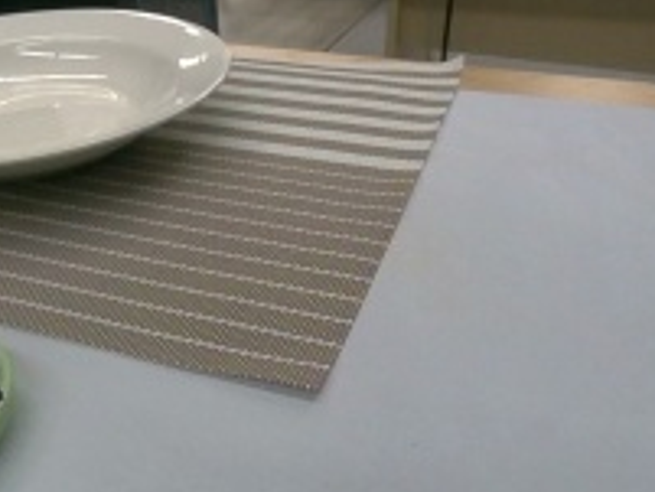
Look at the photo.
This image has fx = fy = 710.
<question>How far off is the white deep plate at (4,89) from whoever took this picture? Measure in metres.</question>
<answer>about 0.394 meters</answer>
<question>The striped placemat at (171,242) closer than point (161,343)? (yes/no)</question>
<answer>no</answer>
<question>How distant is the white cover at (509,405) from the striped placemat at (171,242)? Measure in metres.</question>
<answer>about 0.145 meters</answer>
<question>0.9 meters — is point (138,8) closer than that to the camera? (yes/no)</question>
<answer>no</answer>
